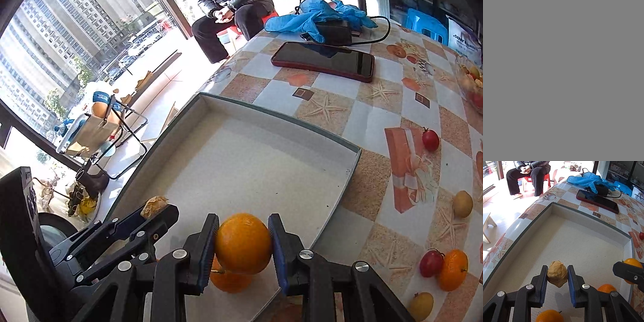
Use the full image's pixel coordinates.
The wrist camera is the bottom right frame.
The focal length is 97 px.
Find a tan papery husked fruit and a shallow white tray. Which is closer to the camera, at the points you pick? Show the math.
Tan papery husked fruit: at (557, 273), depth ≈ 10.2 cm
Shallow white tray: at (580, 241), depth ≈ 19.4 cm
Compare the depths: 10.2 < 19.4
Closer to the camera: tan papery husked fruit
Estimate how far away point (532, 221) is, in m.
0.17
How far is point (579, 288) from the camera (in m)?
0.08
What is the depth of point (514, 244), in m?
0.14
